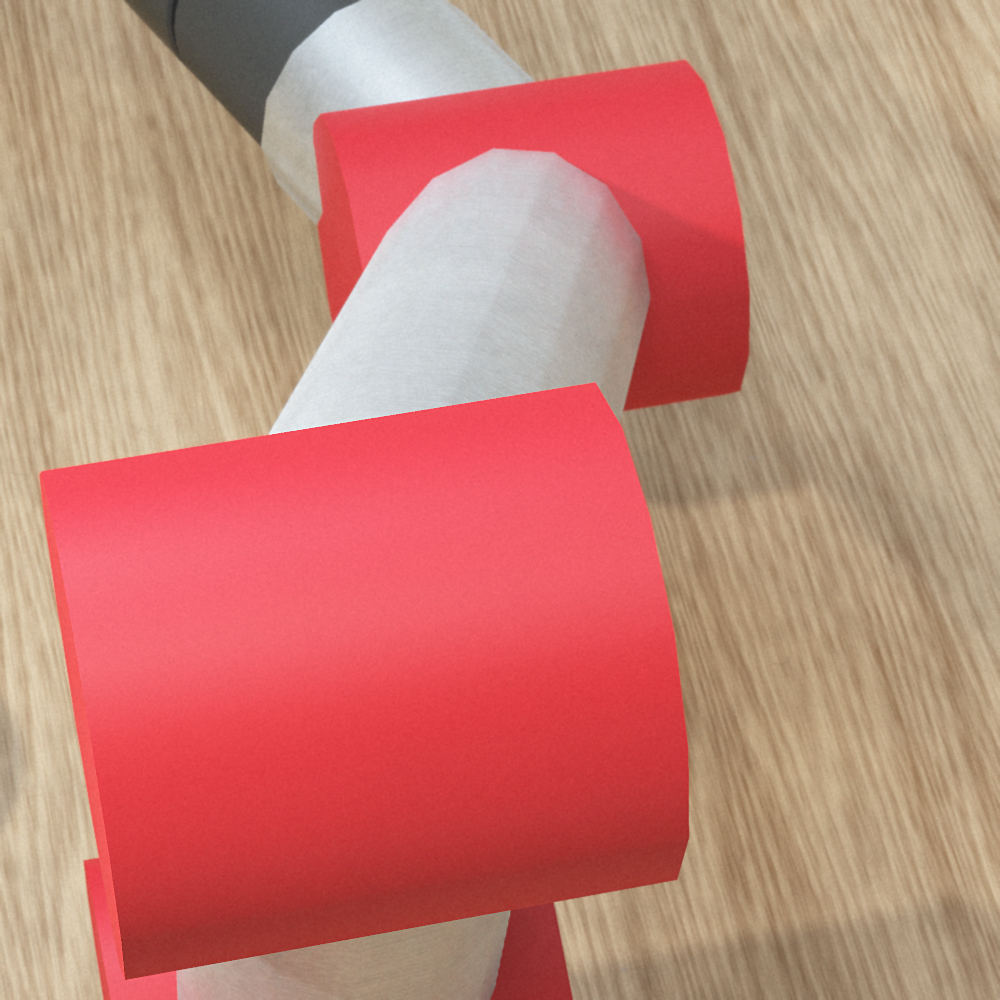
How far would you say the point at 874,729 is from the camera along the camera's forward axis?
0.928 meters

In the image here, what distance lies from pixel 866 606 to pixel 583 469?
41.4 cm

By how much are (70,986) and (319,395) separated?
28.6 centimetres

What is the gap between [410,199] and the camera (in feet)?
2.681

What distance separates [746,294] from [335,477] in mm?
296

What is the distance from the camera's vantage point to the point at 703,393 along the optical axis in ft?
2.796

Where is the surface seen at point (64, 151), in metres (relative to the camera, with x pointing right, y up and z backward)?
(-0.125, 0.100, -1.057)

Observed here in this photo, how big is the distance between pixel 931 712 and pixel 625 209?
0.181 m

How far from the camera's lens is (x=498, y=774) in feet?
1.768

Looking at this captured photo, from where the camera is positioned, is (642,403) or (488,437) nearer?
(488,437)

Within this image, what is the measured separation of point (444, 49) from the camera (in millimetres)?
864

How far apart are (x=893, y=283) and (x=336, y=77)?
222 millimetres

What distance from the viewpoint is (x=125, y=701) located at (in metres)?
0.529

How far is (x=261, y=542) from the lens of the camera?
21.24 inches

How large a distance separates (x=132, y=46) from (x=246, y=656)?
0.580 m

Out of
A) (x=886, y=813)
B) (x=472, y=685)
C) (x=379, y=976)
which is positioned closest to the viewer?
(x=472, y=685)

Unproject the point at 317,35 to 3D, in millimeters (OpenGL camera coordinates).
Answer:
(-43, 110, -874)

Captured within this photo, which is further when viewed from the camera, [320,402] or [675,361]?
[675,361]

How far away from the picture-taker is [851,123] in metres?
1.067

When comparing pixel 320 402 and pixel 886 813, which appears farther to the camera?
pixel 886 813

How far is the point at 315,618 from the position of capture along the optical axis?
534 mm

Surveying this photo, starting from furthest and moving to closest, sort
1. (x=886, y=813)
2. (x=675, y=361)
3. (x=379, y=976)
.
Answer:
(x=886, y=813) > (x=675, y=361) > (x=379, y=976)

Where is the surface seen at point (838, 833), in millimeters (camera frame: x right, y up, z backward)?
(83, -82, -908)
